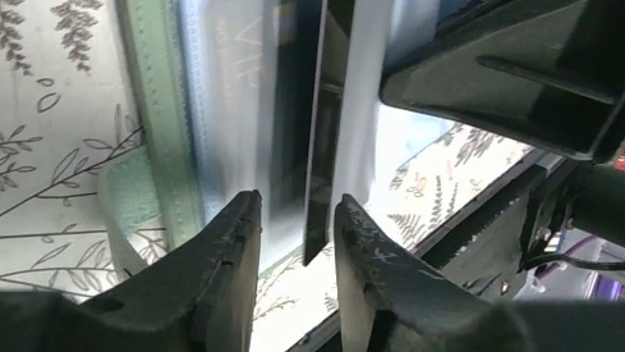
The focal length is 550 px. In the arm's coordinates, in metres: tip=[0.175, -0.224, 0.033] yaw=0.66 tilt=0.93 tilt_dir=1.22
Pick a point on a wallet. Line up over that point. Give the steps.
Wallet: at (329, 0)
Where the gripper would land: (240, 176)
Offset right in the picture: about 0.027 m
Offset up in the picture: about 0.048 m
Picture right, in the arm's axes = (cos(yaw), sin(yaw)) = (cos(0.66), sin(0.66)) = (0.790, 0.613)
Picture up, in the arm's axes = (-sin(yaw), cos(yaw)) = (-0.613, 0.790)
Move = offset right * picture right + offset up * picture up = 0.027 * (0.790, 0.613) + 0.048 * (-0.613, 0.790) = (-0.008, 0.054) m
New position = tip + move = (0.175, -0.224) + (-0.008, 0.054) = (0.167, -0.170) m
Distance to move = sqrt((-0.008)^2 + 0.054^2) = 0.055 m
Already lined up (within 0.02 m)? 0.055 >= 0.02, so no
